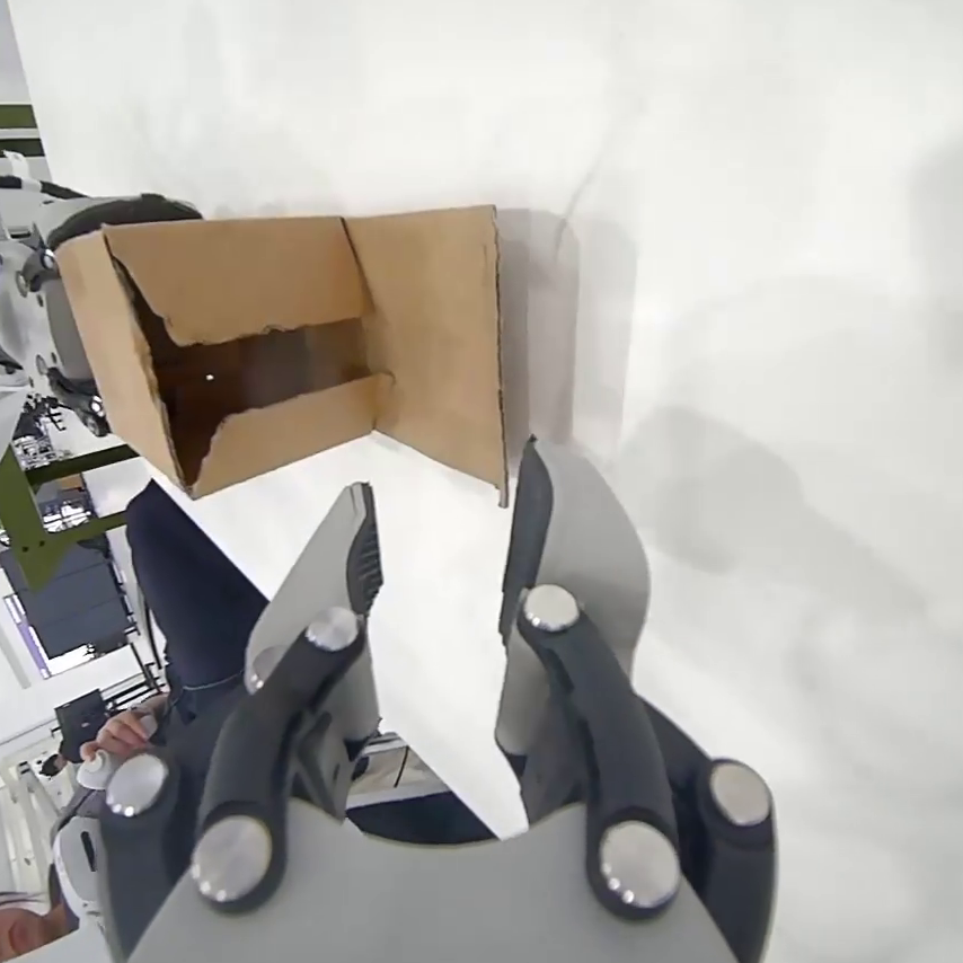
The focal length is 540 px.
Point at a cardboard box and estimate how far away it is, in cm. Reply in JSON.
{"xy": [246, 330], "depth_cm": 16.6}
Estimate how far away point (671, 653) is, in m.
0.153
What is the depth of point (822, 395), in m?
0.099
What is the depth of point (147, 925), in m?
0.054
